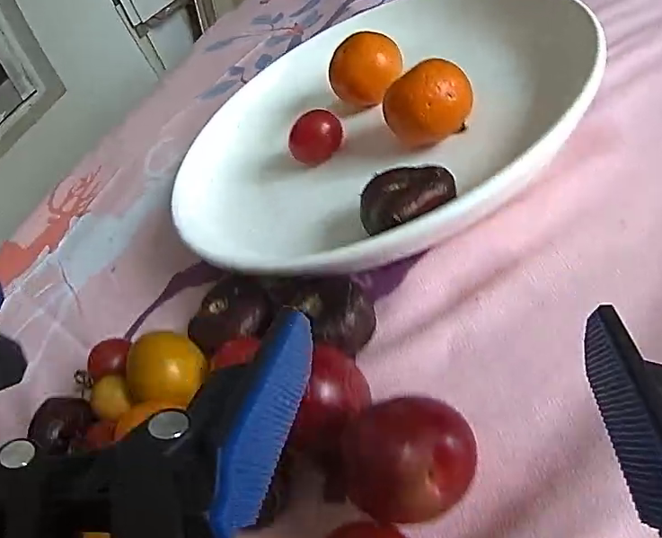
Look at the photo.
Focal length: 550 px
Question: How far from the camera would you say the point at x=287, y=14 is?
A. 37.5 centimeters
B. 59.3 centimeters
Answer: B

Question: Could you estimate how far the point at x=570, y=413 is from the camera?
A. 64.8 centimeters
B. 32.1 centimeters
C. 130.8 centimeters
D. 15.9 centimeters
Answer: D

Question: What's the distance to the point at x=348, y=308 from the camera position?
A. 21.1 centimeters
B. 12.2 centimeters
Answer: A

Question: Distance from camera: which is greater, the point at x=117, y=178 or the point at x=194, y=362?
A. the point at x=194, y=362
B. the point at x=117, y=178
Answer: B

